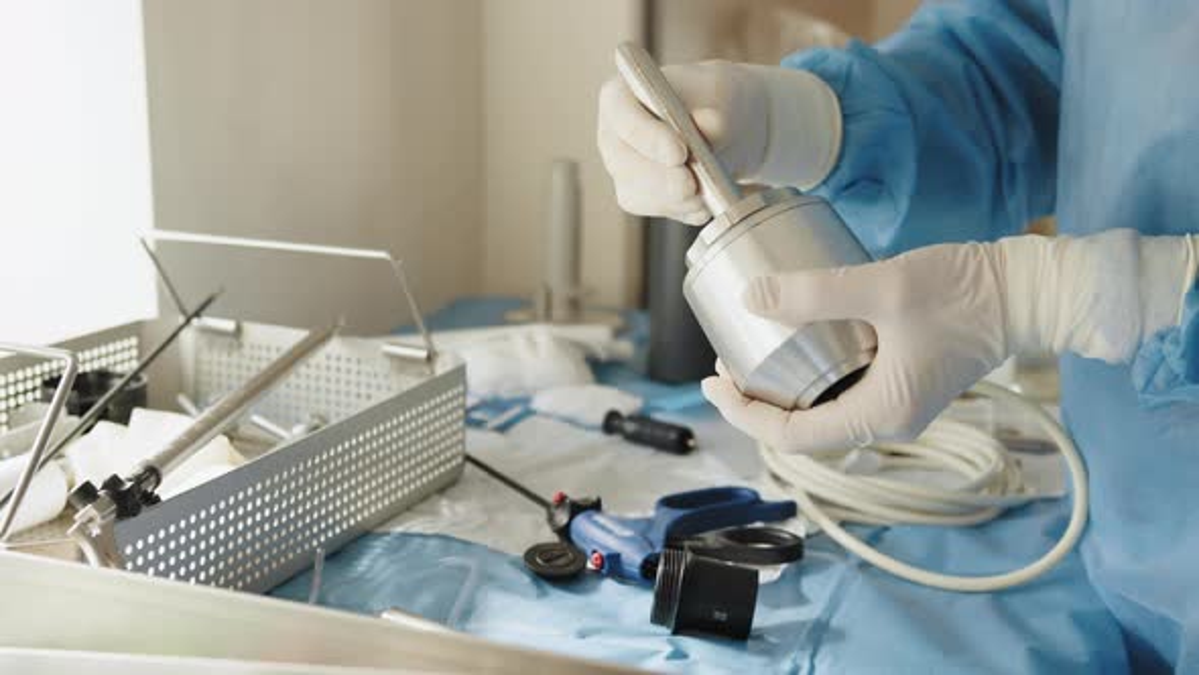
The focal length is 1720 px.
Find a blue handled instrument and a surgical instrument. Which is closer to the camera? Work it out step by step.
Blue handled instrument: pixel (657, 533), depth ≈ 105.2 cm
Surgical instrument: pixel (754, 255), depth ≈ 88.7 cm
Depths: 88.7 < 105.2
Closer to the camera: surgical instrument
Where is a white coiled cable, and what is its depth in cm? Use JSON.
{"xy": [929, 501], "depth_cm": 111.8}
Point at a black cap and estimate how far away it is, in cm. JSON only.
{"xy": [704, 596], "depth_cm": 96.7}
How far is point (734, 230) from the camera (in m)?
0.89
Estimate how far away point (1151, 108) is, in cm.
96.7
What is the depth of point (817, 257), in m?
0.89
